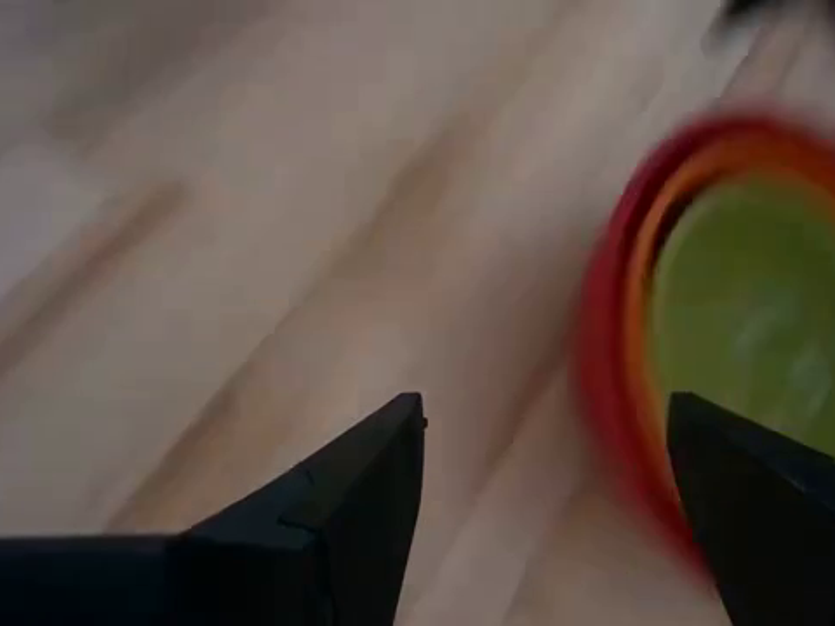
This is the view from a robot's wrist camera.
Are my finger tips less than 18 inches off from the green bowl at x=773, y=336? (Y/N)
Answer:
Y
